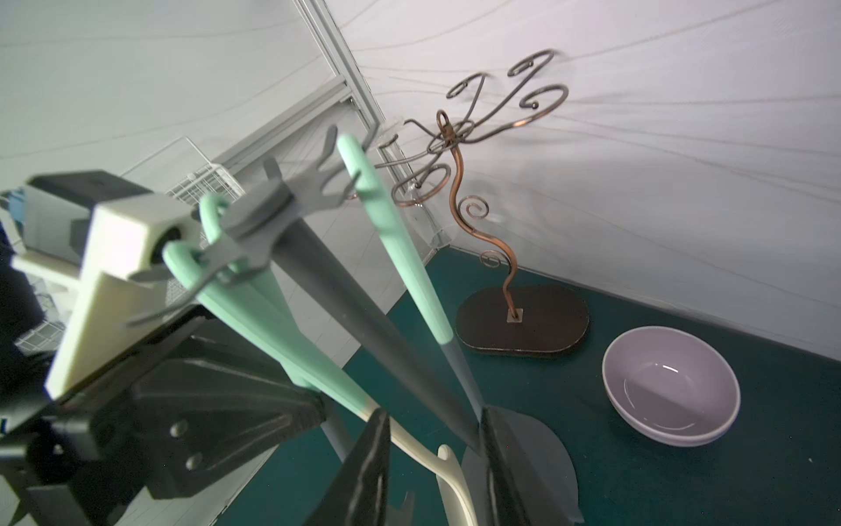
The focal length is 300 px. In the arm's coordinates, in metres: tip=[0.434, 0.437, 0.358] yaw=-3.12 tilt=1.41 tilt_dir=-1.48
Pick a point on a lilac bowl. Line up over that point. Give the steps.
Lilac bowl: at (670, 380)
Where the gripper would land: below the image
Gap right in the image ≈ 0.169 m
Gap up in the image ≈ 0.153 m
Image right, in the arm's axes = (cos(yaw), sin(yaw)) = (cos(-3.12), sin(-3.12)) = (-1.000, -0.022)
Image up, in the arm's axes = (-sin(yaw), cos(yaw)) = (0.022, -1.000)
Move = gap right · image right + gap up · image up = 0.169 · (-1.000, -0.022) + 0.153 · (0.022, -1.000) = (-0.166, -0.157) m
Target = tip + move = (0.434, 0.437) + (-0.166, -0.157) = (0.268, 0.280) m
Length of the move = √((-0.166)² + (-0.157)²) = 0.228 m
Lined up to begin with (within 0.02 m)? 0.228 ≥ 0.02, so no
